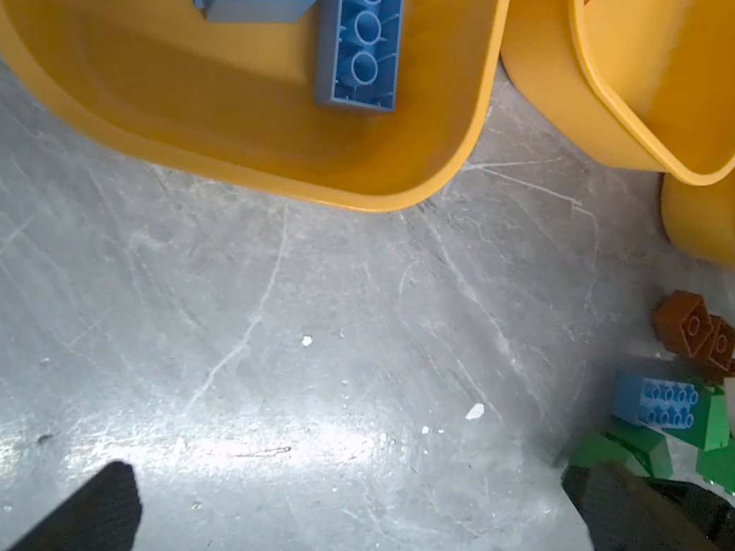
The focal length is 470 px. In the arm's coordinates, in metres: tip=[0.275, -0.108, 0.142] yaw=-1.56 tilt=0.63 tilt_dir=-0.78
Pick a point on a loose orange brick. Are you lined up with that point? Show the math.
Loose orange brick: pixel (699, 330)
Where the gripper would land if it went straight down: (228, 334)
Offset right in the image ≈ 0.336 m
Offset up in the image ≈ -0.036 m
Image right, in the arm's axes = (cos(yaw), sin(yaw)) = (cos(-1.56), sin(-1.56)) = (0.011, -1.000)
Image up, in the arm's axes = (-sin(yaw), cos(yaw)) = (1.000, 0.011)
Move = offset right × image right + offset up × image up = 0.336 × (0.011, -1.000) + (-0.036) × (1.000, 0.011) = (-0.032, -0.336) m
Target = tip + move = (0.275, -0.108) + (-0.032, -0.336) = (0.243, -0.444) m
Distance to move = √((-0.032)² + (-0.336)²) = 0.338 m
Lined up (within 0.02 m)? 0.338 ≥ 0.02, so no
